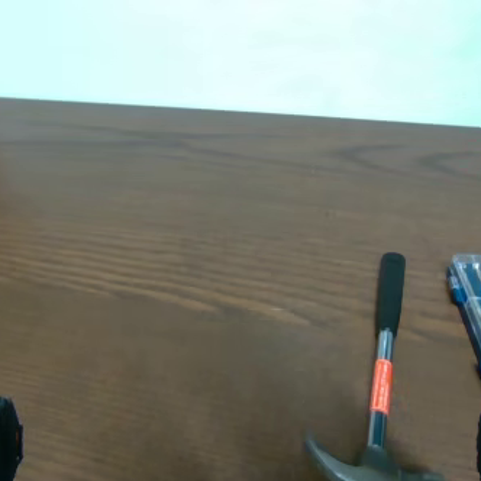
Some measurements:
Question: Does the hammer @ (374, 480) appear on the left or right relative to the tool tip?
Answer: right

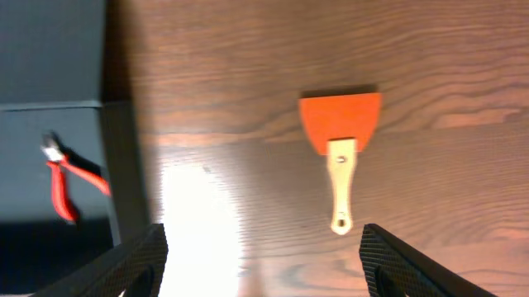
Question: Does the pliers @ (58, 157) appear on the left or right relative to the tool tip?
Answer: left

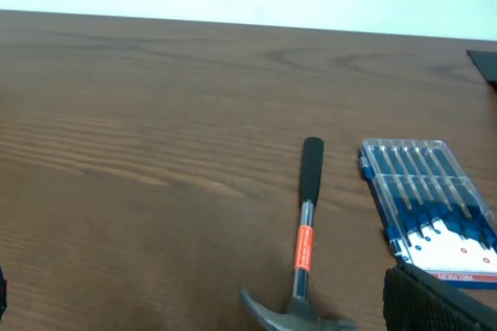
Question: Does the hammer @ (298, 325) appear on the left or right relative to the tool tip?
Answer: right

